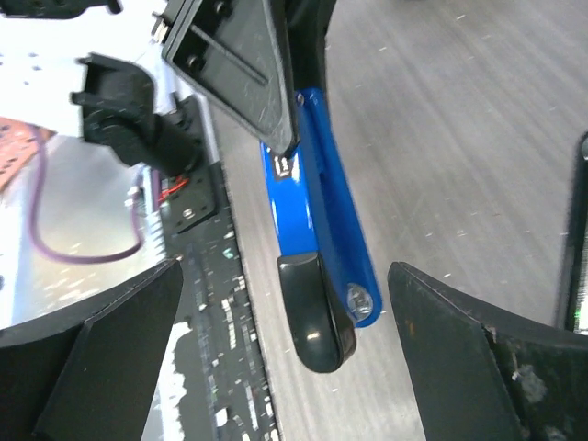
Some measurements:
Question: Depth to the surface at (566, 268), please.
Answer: 229 mm

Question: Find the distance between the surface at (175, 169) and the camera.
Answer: 433 mm

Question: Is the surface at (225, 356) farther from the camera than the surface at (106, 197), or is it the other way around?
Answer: the surface at (106, 197)

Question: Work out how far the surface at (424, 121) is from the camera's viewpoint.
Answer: 316 mm

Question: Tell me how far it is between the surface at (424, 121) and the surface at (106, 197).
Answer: 464 mm

